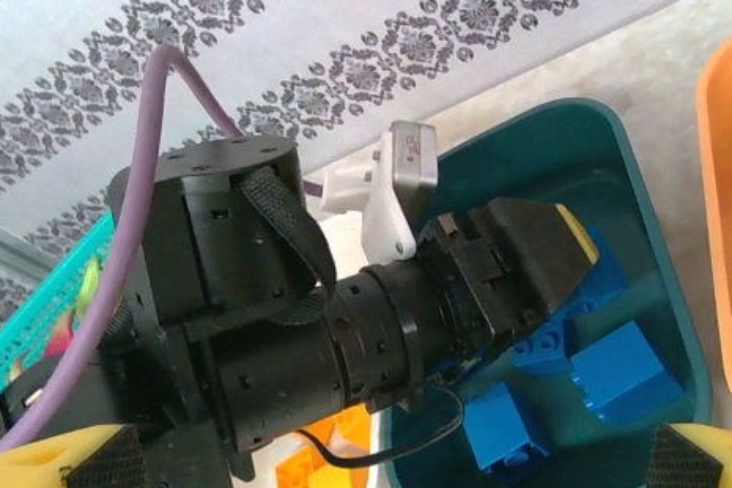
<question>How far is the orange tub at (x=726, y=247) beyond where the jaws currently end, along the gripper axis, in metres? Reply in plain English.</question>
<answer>To be level with the orange tub at (x=726, y=247), the gripper must still advance 0.173 m.</answer>
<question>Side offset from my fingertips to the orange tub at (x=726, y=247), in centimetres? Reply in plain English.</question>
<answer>The lateral offset of the orange tub at (x=726, y=247) from the gripper fingertips is 14.8 cm to the right.</answer>
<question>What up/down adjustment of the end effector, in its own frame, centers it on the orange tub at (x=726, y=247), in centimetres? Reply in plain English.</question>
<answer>The up/down move of the end effector in its own frame that lines it up with the orange tub at (x=726, y=247) is 5.7 cm down.</answer>
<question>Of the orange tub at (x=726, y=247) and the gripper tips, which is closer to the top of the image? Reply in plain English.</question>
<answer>The orange tub at (x=726, y=247) is closer to the top edge than the gripper tips.</answer>
